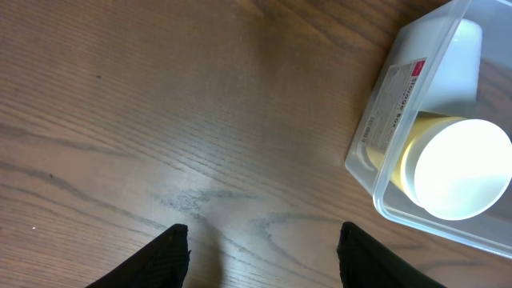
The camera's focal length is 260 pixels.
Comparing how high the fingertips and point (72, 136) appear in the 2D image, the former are lower.
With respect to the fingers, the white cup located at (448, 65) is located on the right.
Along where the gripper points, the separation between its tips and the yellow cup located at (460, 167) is 9.4 cm.
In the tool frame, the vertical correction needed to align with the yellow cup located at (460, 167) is 2.8 cm down.
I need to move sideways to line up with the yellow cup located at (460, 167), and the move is 15.1 cm right.
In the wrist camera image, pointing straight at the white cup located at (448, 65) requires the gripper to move up.
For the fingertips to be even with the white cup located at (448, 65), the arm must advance 14.5 cm.
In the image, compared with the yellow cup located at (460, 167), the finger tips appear lower.
